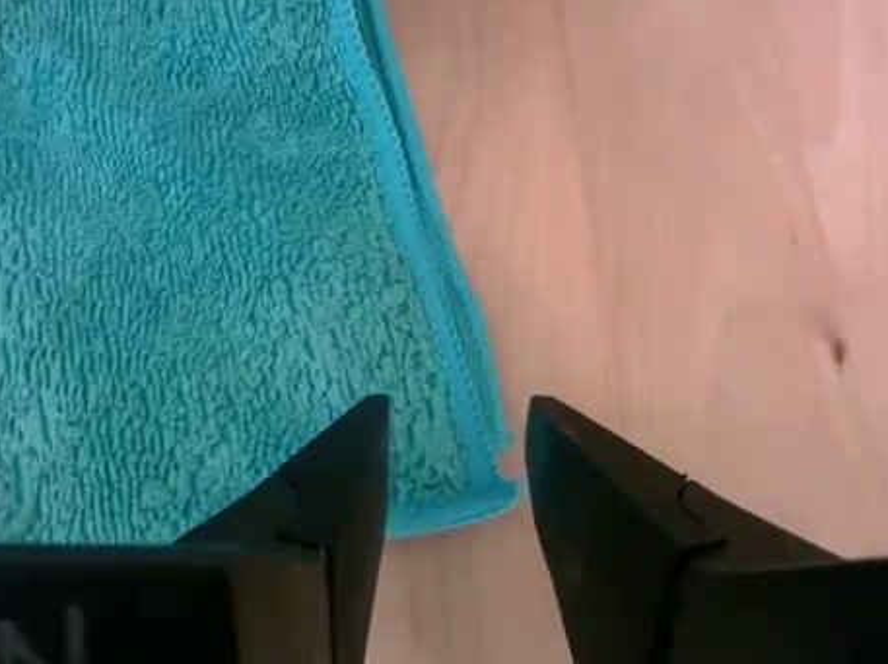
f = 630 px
hand move to the teal towel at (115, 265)	Left: 2.9 inches / up: 0.8 inches / forward: 1.4 inches
